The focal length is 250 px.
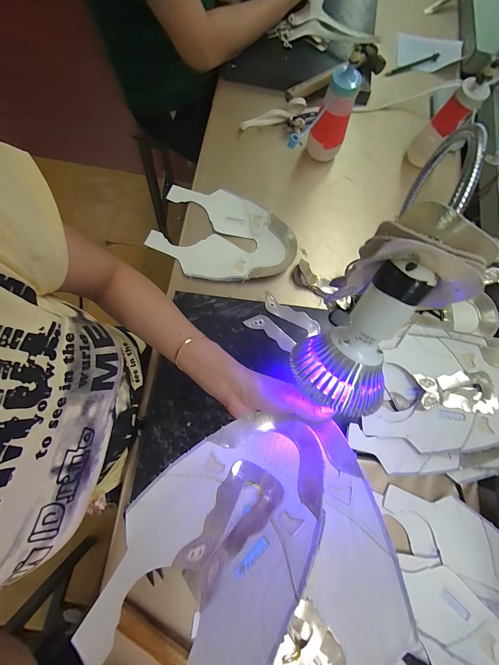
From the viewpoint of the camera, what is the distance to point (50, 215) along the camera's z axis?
7.66 inches

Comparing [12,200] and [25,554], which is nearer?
[12,200]

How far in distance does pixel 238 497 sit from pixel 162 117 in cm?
87.3

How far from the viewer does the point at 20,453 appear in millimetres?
170

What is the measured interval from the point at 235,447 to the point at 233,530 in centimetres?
7.3

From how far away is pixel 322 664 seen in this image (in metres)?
0.333

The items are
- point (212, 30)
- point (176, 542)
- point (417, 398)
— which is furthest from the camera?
point (212, 30)

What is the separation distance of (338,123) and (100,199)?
1.279m

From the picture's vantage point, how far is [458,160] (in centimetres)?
53.2

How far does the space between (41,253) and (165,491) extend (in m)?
0.242

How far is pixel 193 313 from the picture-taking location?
0.405 m

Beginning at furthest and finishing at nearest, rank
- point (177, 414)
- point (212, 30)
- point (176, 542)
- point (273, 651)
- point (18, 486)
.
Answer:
point (212, 30), point (177, 414), point (176, 542), point (18, 486), point (273, 651)

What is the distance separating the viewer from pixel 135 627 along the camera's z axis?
31.8cm

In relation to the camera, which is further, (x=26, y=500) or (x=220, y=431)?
(x=220, y=431)

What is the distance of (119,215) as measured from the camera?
51.76 inches

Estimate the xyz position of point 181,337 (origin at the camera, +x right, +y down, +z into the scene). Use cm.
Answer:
(-8.0, 0.5, 29.8)

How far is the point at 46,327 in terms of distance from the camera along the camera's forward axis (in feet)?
0.572

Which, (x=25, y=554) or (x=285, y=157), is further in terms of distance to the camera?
(x=285, y=157)

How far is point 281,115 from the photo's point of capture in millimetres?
499

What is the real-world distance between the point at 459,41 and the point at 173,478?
1030mm

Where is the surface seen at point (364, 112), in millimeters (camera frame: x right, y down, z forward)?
(240, -460, 529)

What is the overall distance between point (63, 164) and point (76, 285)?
1417 mm

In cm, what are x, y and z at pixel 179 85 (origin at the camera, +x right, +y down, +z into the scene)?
(-15.9, -56.5, 57.9)
